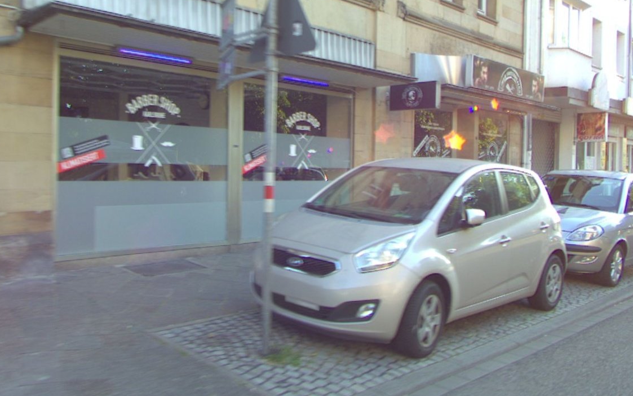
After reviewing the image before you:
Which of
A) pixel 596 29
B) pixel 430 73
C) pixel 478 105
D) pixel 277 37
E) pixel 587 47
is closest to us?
pixel 277 37

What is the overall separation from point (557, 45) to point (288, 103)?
29.5 feet

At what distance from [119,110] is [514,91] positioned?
8.79 m

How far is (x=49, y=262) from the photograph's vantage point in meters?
6.39

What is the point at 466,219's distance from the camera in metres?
5.28

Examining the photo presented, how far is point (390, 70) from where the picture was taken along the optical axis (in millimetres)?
11573

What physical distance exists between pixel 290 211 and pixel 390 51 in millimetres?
6875

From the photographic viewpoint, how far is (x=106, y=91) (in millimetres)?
12321

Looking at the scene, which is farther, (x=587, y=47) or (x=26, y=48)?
(x=587, y=47)

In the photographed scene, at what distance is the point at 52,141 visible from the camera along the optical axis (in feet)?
21.1

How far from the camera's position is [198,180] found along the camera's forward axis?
8.16 metres

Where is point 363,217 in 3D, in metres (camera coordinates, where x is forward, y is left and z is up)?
(5.07, -0.39, -0.16)

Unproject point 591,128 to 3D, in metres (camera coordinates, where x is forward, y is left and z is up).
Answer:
(19.28, -8.51, 2.14)

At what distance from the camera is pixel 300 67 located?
9.03 metres

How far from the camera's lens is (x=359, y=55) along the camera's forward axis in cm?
1075

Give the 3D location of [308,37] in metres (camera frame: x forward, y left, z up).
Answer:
(4.26, 0.07, 1.17)

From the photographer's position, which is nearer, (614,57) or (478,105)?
(478,105)

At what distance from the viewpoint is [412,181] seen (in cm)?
559

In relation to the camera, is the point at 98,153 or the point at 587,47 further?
the point at 587,47

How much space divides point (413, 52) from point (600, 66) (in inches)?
431

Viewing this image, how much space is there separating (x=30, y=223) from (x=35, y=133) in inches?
41.2

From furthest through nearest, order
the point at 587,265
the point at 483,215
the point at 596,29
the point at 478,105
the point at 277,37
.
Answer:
the point at 596,29
the point at 478,105
the point at 587,265
the point at 483,215
the point at 277,37

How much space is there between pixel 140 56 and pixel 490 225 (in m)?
4.85
